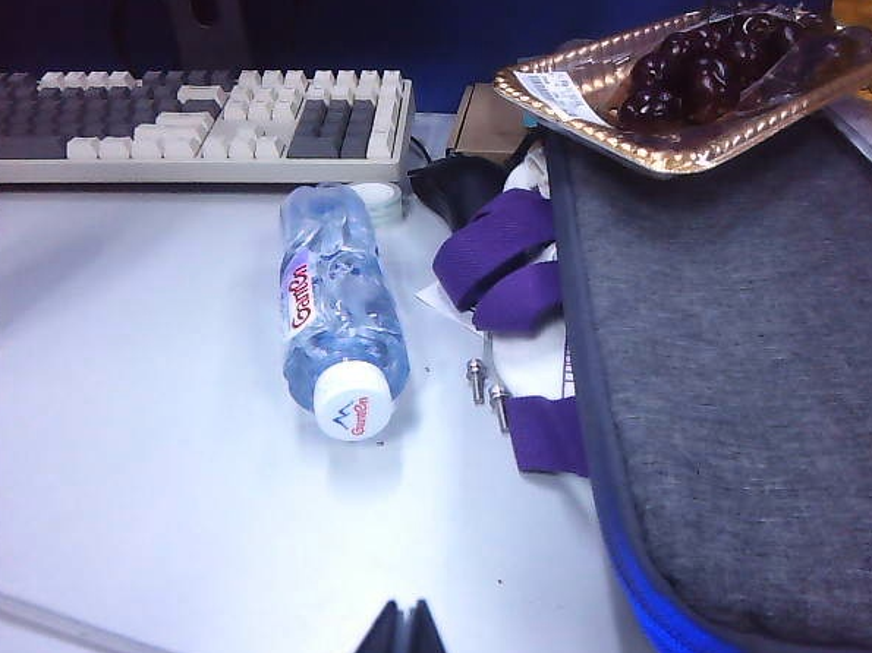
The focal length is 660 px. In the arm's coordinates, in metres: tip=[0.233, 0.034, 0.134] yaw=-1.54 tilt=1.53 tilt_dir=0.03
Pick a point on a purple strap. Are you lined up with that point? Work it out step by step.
Purple strap: at (544, 425)
Spot straight below the gripper: below the picture
Offset right in the picture ~ 0.038 m
Offset up in the picture ~ 0.155 m
Picture right, in the arm's axes = (cos(yaw), sin(yaw)) = (cos(-1.54), sin(-1.54)) = (0.031, -1.000)
Picture up, in the arm's axes = (-sin(yaw), cos(yaw)) = (1.000, 0.031)
Move = offset right * picture right + offset up * picture up = 0.038 * (0.031, -1.000) + 0.155 * (1.000, 0.031) = (0.156, -0.033) m
Target = tip + move = (0.233, 0.034) + (0.156, -0.033) = (0.389, 0.001) m
Distance to move = sqrt(0.156**2 + (-0.033)**2) = 0.159 m
Lined up (within 0.02 m)? 0.159 >= 0.02, so no
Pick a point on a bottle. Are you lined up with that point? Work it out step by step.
Bottle: at (346, 368)
Spot straight below the gripper: below the picture
Offset right in the picture ~ -0.043 m
Offset up in the picture ~ 0.155 m
Picture right, in the arm's axes = (cos(yaw), sin(yaw)) = (cos(-1.54), sin(-1.54)) = (0.031, -1.000)
Picture up, in the arm's axes = (-sin(yaw), cos(yaw)) = (1.000, 0.031)
Move = offset right * picture right + offset up * picture up = -0.043 * (0.031, -1.000) + 0.155 * (1.000, 0.031) = (0.154, 0.048) m
Target = tip + move = (0.233, 0.034) + (0.154, 0.048) = (0.387, 0.082) m
Distance to move = sqrt(0.154**2 + 0.048**2) = 0.161 m
Lined up (within 0.02 m)? 0.161 >= 0.02, so no
